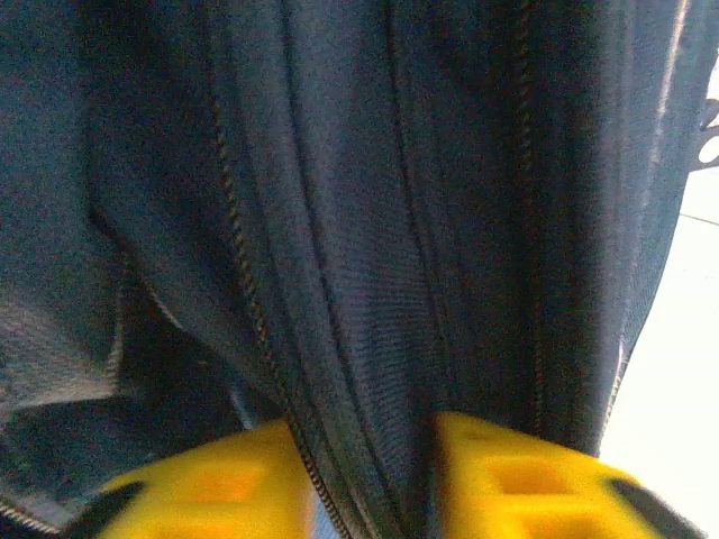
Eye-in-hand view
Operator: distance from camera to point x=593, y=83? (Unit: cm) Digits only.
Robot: 6
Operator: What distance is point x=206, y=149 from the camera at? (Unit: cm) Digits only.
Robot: 7
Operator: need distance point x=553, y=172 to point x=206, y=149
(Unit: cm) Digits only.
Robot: 6
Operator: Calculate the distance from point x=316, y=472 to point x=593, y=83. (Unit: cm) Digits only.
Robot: 7
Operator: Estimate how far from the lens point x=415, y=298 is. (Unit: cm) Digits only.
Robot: 8
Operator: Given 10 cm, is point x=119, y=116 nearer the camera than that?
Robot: yes
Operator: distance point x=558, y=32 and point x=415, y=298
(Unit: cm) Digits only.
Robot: 5
